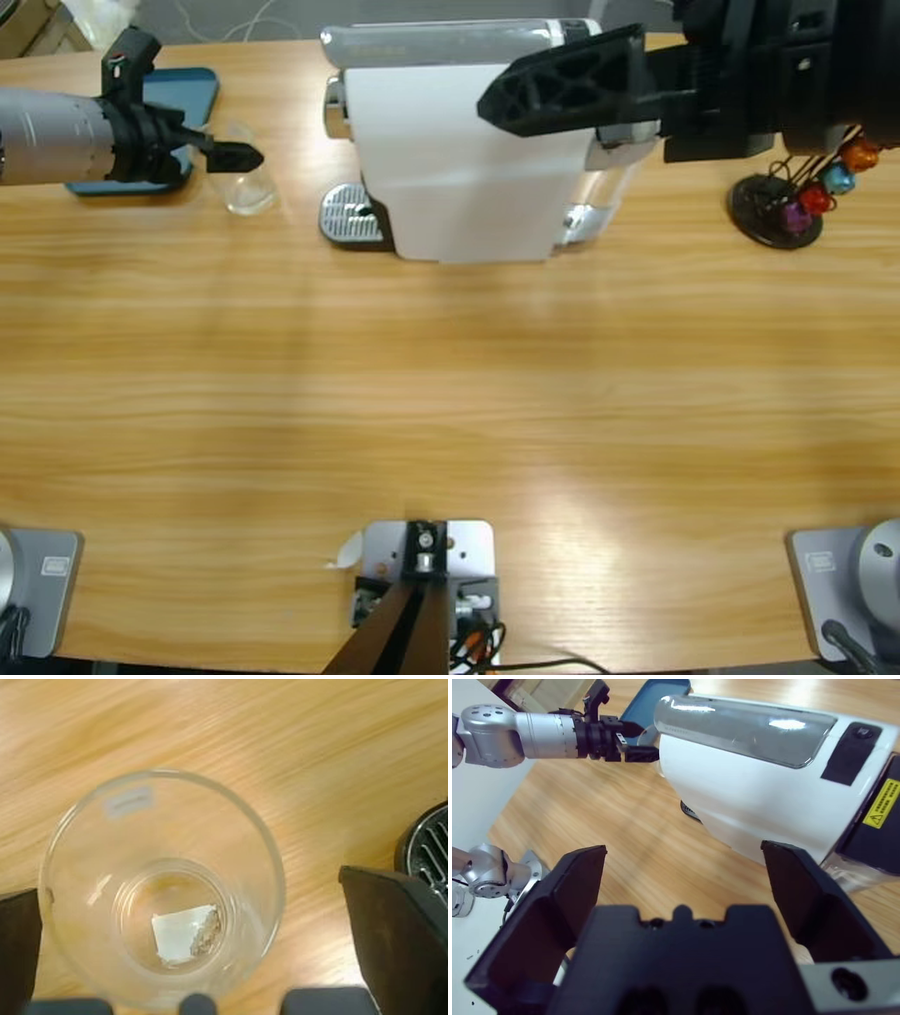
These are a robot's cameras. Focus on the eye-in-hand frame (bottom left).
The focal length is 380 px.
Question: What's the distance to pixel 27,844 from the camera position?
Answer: Pixel 27,844 appears at a camera distance of 19.3 cm.

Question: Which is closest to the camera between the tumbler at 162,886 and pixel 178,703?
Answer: The nearer to the camera, of the tumbler at 162,886 and pixel 178,703, is the tumbler at 162,886.

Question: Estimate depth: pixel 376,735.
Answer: The estimated depth of pixel 376,735 from the camera is 23.1 cm.

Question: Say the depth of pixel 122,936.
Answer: The z-distance from the camera to pixel 122,936 is 18.2 cm.

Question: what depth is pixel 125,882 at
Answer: The distance between the lens and pixel 125,882 is 18.9 cm.

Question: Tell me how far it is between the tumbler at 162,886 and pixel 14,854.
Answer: In the real scene, the tumbler at 162,886 and pixel 14,854 are separated by 7.8 cm, point to point.

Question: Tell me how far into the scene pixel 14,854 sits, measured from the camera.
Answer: Measured from the camera, pixel 14,854 is 19.0 cm away.

